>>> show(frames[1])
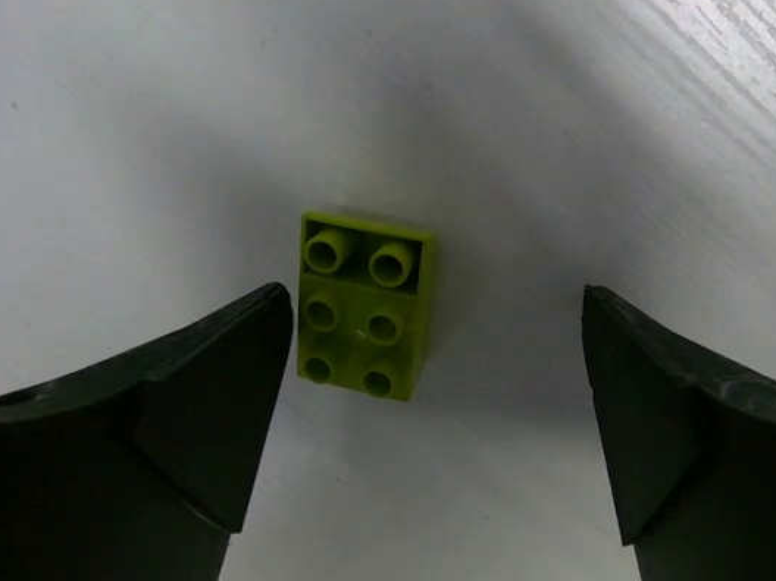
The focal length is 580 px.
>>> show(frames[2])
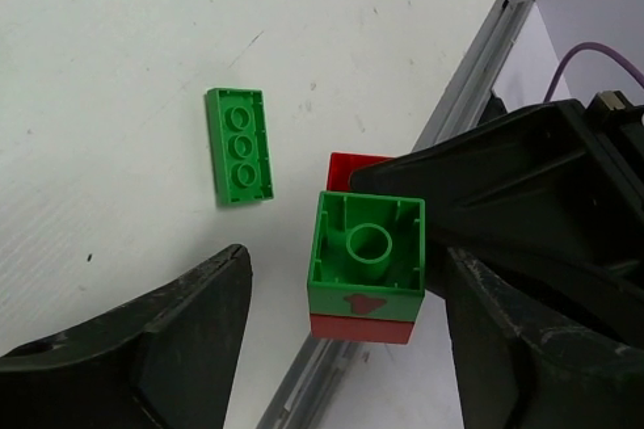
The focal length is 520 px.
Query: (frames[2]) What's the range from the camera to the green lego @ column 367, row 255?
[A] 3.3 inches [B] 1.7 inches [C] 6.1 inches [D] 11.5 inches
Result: C
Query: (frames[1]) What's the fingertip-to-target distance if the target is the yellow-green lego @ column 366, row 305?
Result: 0.7 inches.
